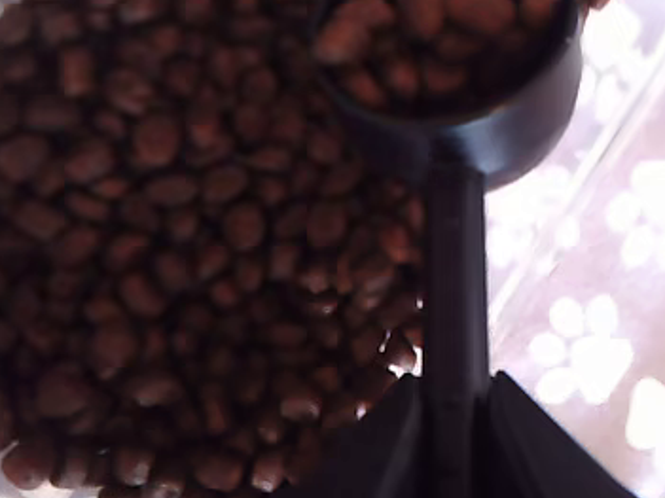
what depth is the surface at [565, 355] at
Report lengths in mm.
240 millimeters

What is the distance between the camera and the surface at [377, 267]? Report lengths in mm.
178 millimeters

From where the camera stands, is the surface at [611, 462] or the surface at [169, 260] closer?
the surface at [169, 260]

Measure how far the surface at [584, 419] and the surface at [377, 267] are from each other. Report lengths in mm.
102 millimeters

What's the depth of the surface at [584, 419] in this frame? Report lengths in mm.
243 millimeters

